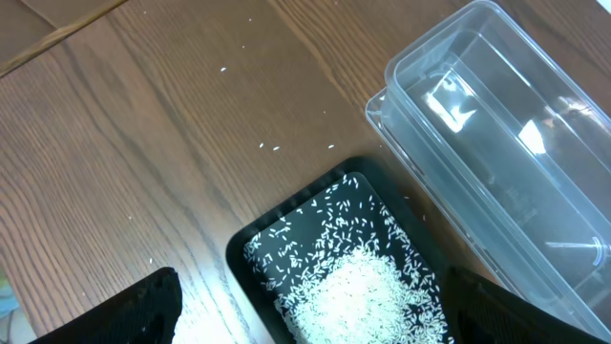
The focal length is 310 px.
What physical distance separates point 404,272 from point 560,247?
182 millimetres

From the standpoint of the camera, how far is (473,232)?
0.349m

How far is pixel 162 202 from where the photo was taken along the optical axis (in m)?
0.371

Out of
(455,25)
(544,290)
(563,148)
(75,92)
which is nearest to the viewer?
(455,25)

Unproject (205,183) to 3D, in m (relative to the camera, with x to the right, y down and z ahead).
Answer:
(-0.123, 0.014, 0.374)

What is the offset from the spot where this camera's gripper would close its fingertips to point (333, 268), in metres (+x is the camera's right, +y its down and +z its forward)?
(0.030, 0.074, 0.255)

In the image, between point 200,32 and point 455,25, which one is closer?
point 455,25

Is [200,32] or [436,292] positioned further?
[200,32]

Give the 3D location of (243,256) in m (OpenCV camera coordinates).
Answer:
(-0.073, 0.096, 0.354)

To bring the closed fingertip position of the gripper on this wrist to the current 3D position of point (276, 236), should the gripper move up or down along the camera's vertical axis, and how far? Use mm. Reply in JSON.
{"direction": "down", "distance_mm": 40}

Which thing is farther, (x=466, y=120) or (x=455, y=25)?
(x=466, y=120)

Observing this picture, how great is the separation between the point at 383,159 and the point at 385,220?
0.073 meters

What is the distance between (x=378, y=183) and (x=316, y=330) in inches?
7.01

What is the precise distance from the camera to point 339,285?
347 mm

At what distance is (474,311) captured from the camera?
0.238ft

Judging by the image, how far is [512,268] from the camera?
33.7 centimetres

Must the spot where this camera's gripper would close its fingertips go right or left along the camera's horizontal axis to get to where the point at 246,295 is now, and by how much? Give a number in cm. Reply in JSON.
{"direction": "left", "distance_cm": 6.6}

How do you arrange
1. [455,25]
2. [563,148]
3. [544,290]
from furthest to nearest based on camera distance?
1. [563,148]
2. [544,290]
3. [455,25]

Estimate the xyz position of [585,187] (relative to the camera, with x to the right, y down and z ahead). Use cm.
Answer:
(32.6, 1.8, 36.0)

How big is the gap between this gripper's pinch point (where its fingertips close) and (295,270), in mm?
267

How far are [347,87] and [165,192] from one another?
0.259 m

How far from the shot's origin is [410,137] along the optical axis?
0.332 m

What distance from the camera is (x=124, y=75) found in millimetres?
402

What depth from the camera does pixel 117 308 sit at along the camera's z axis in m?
0.072

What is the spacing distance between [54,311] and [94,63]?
0.309 m

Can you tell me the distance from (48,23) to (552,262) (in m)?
0.703

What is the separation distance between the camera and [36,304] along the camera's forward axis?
0.352 meters
